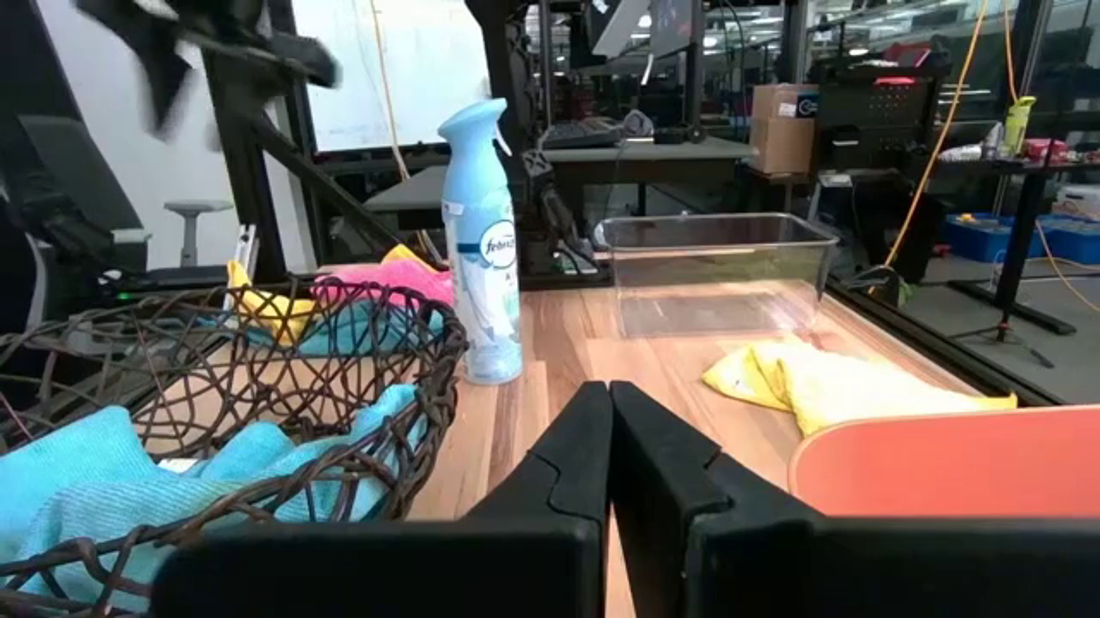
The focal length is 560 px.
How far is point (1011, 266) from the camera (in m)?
2.87
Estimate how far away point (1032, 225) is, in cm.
274.7
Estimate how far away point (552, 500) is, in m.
0.06
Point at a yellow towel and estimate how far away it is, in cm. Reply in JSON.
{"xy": [843, 381], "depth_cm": 46.1}
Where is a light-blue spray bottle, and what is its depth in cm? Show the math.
Pixel: (485, 242)
Edge pixels: (470, 104), (490, 383)
Span in pixels = sqrt((490 - 470)**2 + (383 - 104)**2) = 280 px
Real span ~ 24.1 cm
Distance = focal length * real span / span in pixels = 560 * 24.1 / 280 = 48.2 cm
